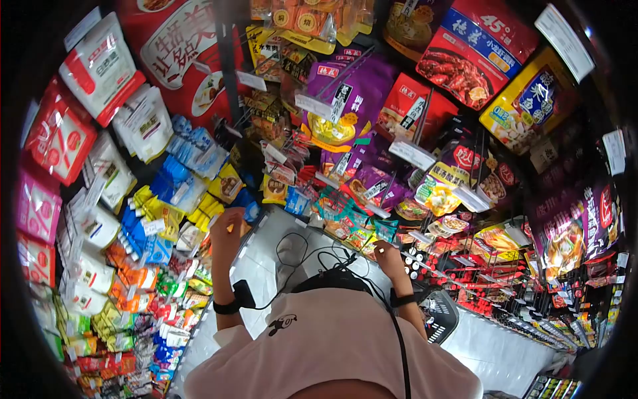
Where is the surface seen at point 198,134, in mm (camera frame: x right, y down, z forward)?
(-466, -251, 606)

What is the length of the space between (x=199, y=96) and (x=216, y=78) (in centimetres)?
12.9

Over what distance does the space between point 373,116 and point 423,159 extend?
28.1 centimetres

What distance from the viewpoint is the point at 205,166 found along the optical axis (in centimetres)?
70.3

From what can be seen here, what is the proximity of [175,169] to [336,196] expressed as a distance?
72.1 centimetres

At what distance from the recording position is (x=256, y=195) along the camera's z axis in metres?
1.309

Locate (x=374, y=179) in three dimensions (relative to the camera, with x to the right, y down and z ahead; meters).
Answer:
(0.176, -0.089, 0.748)

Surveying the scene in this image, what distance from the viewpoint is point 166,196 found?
0.585 meters

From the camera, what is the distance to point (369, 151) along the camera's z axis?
0.733 meters

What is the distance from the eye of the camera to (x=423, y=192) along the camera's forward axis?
0.567 meters

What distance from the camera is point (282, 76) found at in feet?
1.926

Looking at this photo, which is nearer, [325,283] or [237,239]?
[237,239]

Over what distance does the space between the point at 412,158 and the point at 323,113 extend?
18.7cm

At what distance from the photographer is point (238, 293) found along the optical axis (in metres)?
0.389

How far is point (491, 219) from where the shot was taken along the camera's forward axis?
0.560 m

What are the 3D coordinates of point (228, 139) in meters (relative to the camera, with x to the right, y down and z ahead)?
(-0.689, -0.446, 1.261)

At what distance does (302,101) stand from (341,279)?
0.494m

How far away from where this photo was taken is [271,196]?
130.8 centimetres

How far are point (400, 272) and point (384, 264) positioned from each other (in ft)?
0.167
